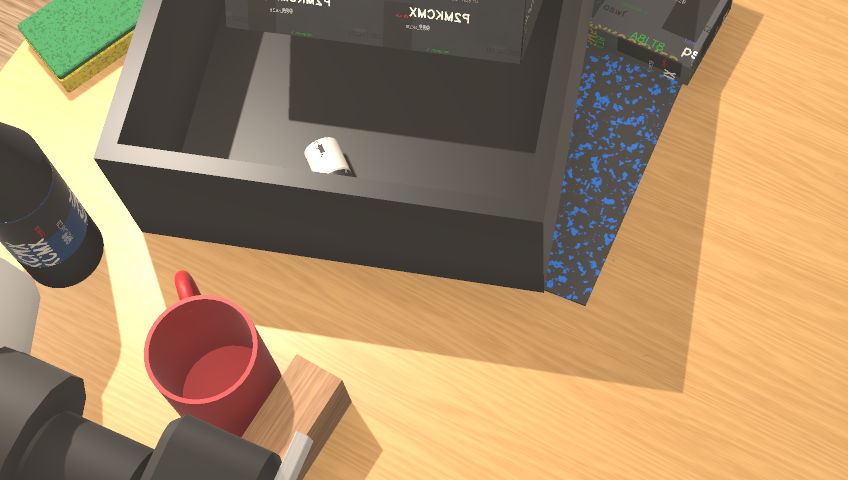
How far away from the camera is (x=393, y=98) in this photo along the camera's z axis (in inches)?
41.11

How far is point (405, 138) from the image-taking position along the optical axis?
3.378 feet

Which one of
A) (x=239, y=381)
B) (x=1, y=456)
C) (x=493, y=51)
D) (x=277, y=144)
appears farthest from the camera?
(x=277, y=144)

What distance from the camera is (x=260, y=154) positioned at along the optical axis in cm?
103.4

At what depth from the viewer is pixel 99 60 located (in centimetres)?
106.6

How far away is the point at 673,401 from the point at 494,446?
0.125 m

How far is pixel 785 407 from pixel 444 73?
35.2 cm

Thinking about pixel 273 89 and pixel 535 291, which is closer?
pixel 535 291

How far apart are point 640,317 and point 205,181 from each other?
12.34 inches

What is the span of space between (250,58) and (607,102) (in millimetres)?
277

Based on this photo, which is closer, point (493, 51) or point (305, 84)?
point (493, 51)

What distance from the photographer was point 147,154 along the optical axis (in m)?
0.908

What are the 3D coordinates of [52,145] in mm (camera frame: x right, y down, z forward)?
(-285, -72, 1056)

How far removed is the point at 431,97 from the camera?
1.042 metres

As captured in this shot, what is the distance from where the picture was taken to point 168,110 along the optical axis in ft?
3.282

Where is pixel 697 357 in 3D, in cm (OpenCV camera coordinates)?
(18.8, 8.1, 94.5)

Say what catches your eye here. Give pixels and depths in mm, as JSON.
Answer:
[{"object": "mug", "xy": [209, 359], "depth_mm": 970}]

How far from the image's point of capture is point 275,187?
89.6cm
